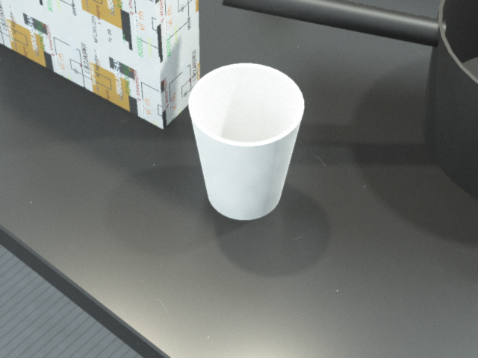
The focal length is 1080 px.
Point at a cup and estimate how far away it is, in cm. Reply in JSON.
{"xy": [245, 118], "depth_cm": 84.9}
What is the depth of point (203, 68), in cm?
95.8
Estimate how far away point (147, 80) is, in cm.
87.6
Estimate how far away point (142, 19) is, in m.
0.826
